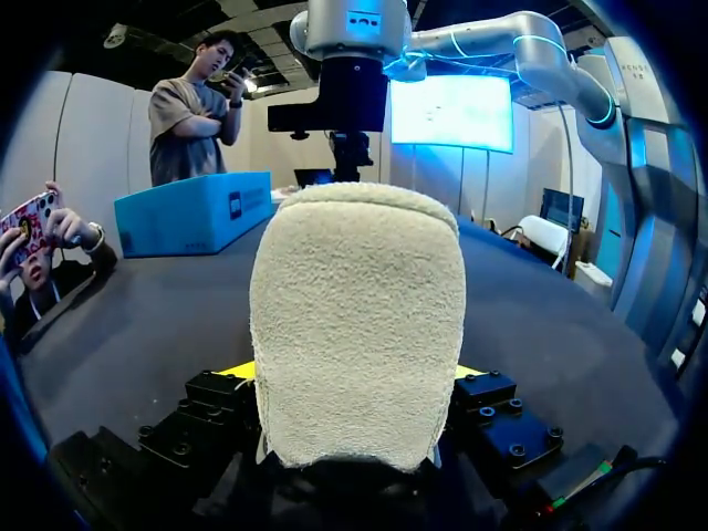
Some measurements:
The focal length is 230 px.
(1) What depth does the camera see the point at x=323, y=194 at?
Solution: approx. 2.1 inches
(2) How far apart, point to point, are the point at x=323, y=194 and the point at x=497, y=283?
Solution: approx. 12.2 inches
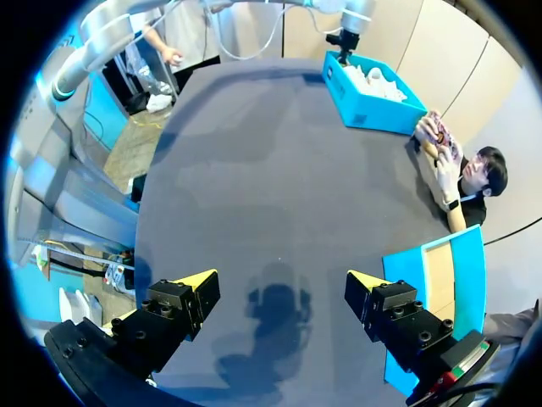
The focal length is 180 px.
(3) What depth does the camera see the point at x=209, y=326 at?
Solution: approx. 12.2 inches
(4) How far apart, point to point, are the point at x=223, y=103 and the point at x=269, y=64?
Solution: approx. 15.4 inches
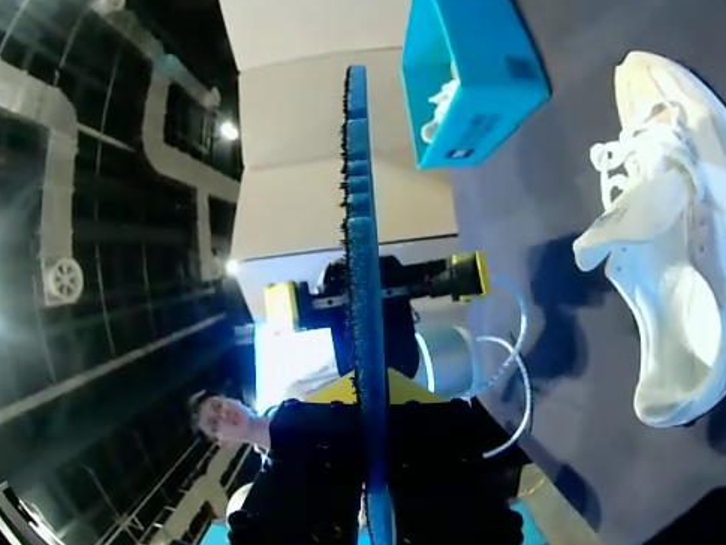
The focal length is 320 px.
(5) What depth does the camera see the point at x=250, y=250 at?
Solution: approx. 73.9 inches
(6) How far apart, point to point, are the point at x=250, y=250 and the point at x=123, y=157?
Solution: approx. 148.6 inches
